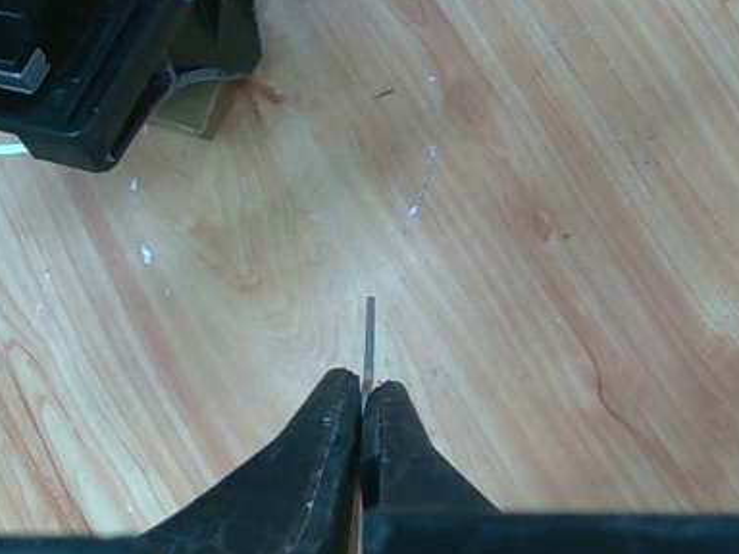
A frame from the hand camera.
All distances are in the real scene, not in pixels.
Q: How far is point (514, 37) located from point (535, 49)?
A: about 8 millimeters
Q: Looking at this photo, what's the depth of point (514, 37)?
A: about 281 millimeters
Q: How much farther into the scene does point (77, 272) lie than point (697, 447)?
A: about 51 millimeters
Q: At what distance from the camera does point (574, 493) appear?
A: about 264 millimeters
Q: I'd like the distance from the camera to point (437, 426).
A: about 275 millimeters
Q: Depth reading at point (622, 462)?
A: about 262 millimeters
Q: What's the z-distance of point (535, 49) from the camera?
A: about 279 millimeters
